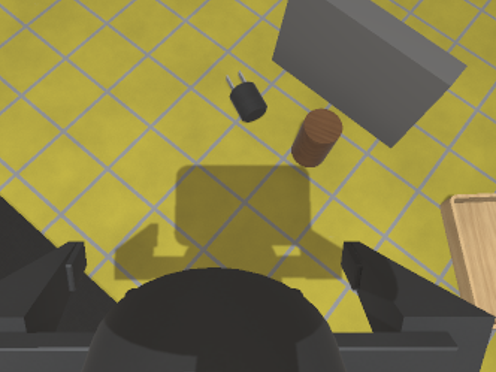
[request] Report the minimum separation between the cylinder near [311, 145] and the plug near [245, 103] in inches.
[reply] 1.4
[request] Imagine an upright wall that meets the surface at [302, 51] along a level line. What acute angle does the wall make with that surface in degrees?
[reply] 0
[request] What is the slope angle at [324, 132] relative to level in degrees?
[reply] 0
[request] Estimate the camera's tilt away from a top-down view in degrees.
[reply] 22
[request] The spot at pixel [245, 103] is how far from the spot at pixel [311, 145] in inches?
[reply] 2.8
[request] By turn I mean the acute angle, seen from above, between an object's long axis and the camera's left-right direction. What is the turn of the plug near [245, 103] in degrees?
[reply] 63
